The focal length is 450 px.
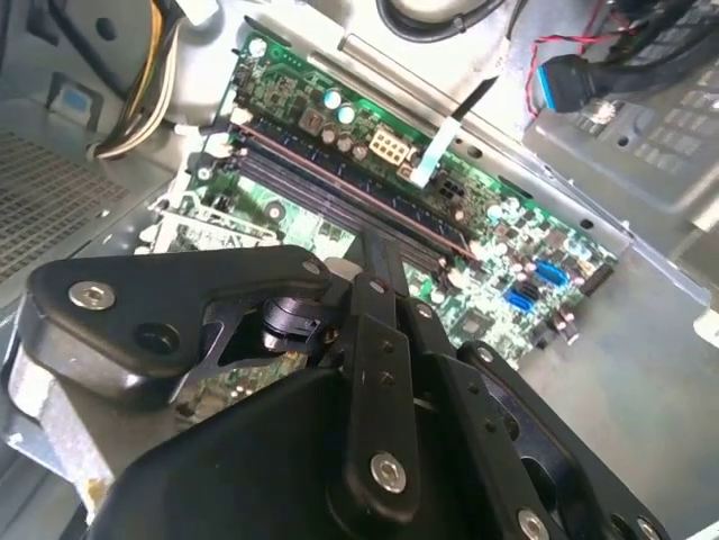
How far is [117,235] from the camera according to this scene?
0.21 meters

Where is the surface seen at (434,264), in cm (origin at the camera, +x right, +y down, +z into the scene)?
(4.5, -0.3, 26.6)

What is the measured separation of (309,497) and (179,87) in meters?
0.23

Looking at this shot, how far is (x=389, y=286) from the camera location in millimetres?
128

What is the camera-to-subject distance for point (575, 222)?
26.7 centimetres

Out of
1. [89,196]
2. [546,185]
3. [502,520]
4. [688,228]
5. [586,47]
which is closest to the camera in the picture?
[502,520]

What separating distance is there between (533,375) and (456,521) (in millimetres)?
252

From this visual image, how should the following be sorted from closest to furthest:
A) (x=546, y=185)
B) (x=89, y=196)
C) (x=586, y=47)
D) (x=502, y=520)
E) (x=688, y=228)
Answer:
1. (x=502, y=520)
2. (x=688, y=228)
3. (x=89, y=196)
4. (x=586, y=47)
5. (x=546, y=185)

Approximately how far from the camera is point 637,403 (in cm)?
22.1

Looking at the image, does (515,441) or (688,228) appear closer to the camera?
(515,441)

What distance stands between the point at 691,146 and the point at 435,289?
0.541 ft

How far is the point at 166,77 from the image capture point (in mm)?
226

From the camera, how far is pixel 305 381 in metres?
0.08

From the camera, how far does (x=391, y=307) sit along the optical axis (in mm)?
115

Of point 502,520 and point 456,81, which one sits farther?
point 456,81

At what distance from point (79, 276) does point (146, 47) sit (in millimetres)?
201

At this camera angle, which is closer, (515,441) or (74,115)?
(515,441)

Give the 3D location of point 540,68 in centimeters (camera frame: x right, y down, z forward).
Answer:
(8.1, -9.0, 19.7)

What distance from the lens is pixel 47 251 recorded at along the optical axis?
0.532 ft

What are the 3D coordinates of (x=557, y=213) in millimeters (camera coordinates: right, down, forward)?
(118, -33, 263)

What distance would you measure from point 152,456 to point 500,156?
238mm

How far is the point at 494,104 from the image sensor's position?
0.24 m

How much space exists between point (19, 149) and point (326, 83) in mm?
146
